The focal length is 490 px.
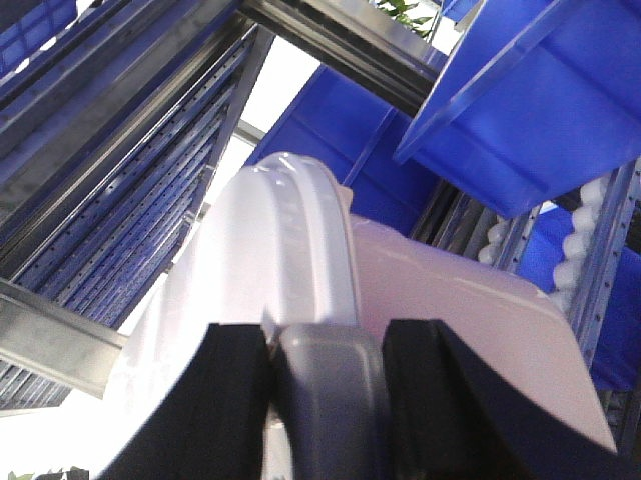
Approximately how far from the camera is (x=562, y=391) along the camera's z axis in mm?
165

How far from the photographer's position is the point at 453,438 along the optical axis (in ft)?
0.245

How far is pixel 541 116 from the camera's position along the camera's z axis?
46.6 cm

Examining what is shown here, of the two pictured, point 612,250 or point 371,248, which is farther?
point 612,250

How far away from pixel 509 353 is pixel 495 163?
423 millimetres

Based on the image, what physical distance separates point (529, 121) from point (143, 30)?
429 millimetres

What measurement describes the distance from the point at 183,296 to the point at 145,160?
90.9 cm

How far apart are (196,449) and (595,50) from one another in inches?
16.34

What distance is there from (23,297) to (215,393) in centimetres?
47.2

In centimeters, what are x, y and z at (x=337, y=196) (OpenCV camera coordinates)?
(0.5, -0.7, 13.4)

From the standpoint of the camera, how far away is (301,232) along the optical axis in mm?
124

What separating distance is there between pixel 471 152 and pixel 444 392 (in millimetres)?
507

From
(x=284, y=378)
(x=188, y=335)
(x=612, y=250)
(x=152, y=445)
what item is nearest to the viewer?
(x=152, y=445)

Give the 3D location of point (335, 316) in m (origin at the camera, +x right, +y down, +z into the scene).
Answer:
(0.003, 0.019, 0.104)

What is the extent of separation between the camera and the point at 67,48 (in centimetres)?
49.2

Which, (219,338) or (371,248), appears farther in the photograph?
(371,248)

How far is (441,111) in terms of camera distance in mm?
507

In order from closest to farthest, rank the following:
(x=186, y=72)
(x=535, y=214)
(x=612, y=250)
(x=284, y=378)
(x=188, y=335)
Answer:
(x=284, y=378) → (x=188, y=335) → (x=612, y=250) → (x=535, y=214) → (x=186, y=72)

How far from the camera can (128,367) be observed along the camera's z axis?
21.0cm

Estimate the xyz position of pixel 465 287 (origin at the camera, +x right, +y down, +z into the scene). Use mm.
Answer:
(51, 22, 173)

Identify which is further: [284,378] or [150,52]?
[150,52]

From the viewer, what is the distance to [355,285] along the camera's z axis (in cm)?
11.2

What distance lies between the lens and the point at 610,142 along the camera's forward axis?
45.6cm
